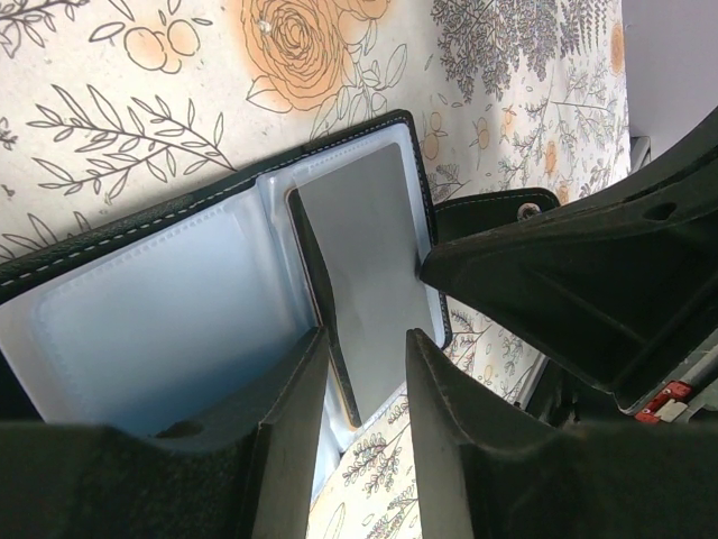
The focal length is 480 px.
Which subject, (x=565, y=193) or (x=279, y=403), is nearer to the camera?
(x=279, y=403)

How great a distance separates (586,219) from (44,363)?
0.514 ft

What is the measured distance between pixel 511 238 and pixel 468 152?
72 millimetres

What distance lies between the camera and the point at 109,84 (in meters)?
0.10

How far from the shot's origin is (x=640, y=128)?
51.8 cm

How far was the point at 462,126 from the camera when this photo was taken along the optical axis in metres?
0.22

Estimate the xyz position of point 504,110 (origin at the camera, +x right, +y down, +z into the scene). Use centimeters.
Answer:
(7.6, -8.2, 24.8)

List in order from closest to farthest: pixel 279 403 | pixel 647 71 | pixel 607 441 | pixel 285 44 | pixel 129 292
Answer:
pixel 607 441
pixel 279 403
pixel 129 292
pixel 285 44
pixel 647 71

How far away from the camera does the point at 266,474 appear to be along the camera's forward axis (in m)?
0.06

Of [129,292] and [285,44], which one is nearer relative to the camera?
[129,292]

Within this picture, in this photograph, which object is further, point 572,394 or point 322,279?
point 572,394

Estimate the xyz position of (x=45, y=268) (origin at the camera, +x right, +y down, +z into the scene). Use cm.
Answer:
(-6.2, 0.0, 9.6)

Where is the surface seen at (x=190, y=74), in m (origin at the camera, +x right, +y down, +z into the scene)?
(-0.041, -0.047, 0.119)

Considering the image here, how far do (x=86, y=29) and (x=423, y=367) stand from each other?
0.10 metres

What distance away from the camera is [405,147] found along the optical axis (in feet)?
0.57

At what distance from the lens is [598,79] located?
0.37 m

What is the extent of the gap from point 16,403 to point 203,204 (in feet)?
0.18

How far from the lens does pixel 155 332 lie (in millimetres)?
112

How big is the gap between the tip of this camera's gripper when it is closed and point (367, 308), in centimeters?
1.3

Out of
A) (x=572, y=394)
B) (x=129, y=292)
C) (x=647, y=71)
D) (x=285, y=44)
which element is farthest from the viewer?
(x=647, y=71)

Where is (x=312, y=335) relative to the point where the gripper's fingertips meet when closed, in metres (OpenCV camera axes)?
(-0.015, -0.002, -0.016)

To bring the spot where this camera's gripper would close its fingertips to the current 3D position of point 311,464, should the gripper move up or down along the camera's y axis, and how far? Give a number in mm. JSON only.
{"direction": "down", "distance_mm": 23}

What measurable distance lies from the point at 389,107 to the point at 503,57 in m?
0.10

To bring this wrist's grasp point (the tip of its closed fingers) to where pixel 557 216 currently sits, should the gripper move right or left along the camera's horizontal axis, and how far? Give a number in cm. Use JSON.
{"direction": "right", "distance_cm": 6.8}

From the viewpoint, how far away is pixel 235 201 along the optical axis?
125mm

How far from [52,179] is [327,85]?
85 mm

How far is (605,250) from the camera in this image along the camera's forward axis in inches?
6.22
